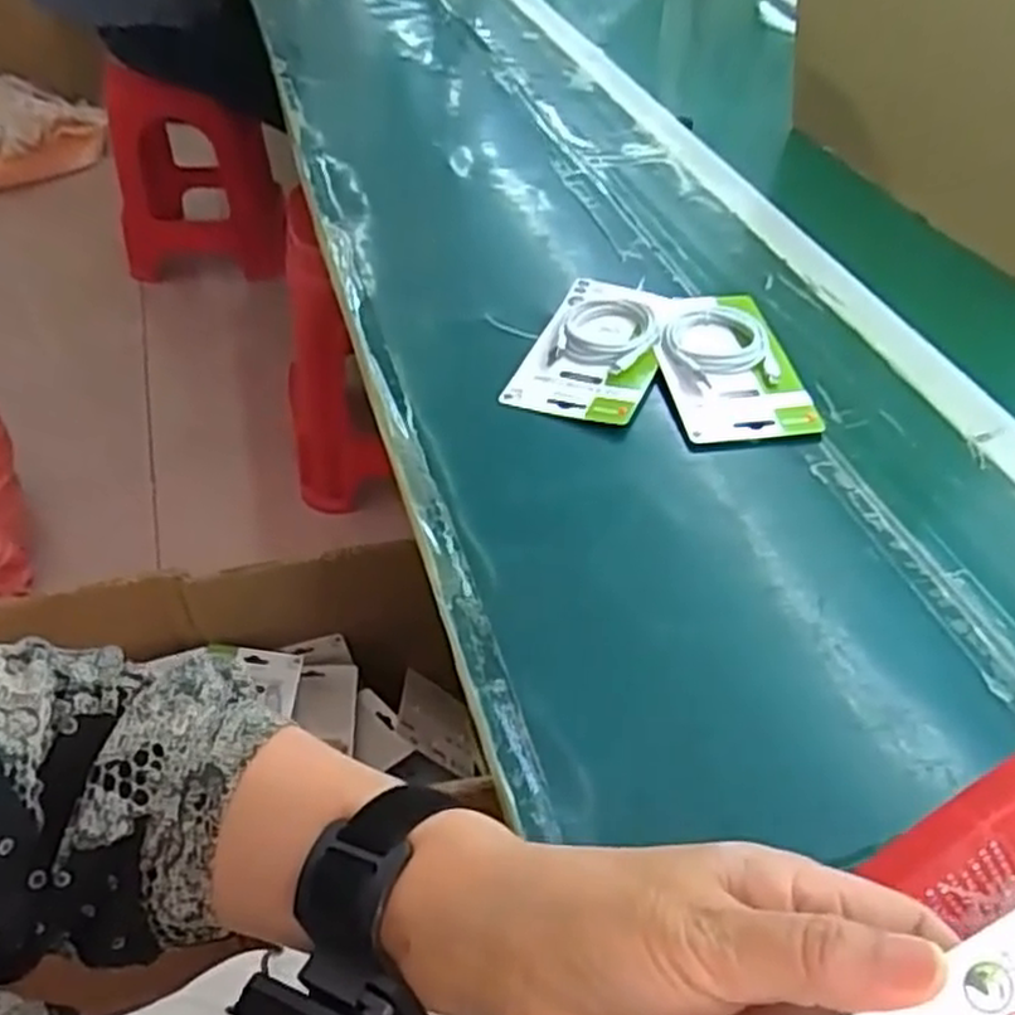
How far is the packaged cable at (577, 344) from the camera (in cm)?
70.6
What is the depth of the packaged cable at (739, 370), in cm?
68.7
